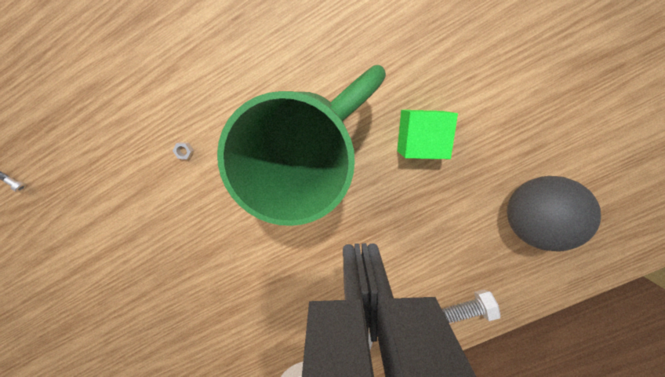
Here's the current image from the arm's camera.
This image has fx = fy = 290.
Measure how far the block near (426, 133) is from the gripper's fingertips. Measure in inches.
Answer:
5.3
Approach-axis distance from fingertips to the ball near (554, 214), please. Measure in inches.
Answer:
3.6
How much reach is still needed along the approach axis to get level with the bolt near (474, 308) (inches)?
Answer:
5.0
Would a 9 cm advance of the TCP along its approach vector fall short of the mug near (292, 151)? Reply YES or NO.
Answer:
YES
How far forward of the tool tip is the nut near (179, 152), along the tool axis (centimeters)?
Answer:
14.1
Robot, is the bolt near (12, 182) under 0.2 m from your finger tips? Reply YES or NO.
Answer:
NO
